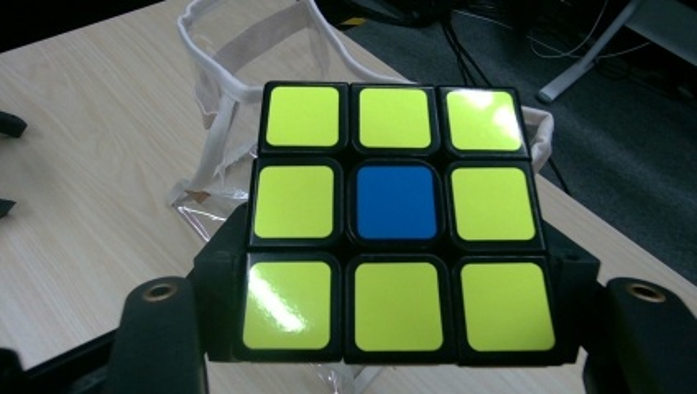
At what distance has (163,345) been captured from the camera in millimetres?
51

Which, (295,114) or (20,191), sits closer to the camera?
(295,114)

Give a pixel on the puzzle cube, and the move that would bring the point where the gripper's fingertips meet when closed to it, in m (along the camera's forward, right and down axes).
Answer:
(395, 222), offset (-0.048, 0.000, -0.004)

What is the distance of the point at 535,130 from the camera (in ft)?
0.593

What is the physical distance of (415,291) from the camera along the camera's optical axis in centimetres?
6.1

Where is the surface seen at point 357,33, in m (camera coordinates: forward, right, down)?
(1.619, 0.048, -0.750)

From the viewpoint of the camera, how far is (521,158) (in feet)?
0.231

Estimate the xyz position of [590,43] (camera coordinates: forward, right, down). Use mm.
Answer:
(1807, 1247, -791)

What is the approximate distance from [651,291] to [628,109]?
2.024 metres

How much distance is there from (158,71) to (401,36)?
1448mm

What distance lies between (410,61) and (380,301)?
165.9cm

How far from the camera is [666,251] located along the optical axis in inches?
47.71

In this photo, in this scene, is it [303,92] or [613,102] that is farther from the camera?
[613,102]

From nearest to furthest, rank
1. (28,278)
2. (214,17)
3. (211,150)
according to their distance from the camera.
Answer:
(211,150), (214,17), (28,278)

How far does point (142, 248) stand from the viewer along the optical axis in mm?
321

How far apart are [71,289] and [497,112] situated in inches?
13.95

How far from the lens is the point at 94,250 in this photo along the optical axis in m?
0.314

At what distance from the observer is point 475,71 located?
1.597 metres
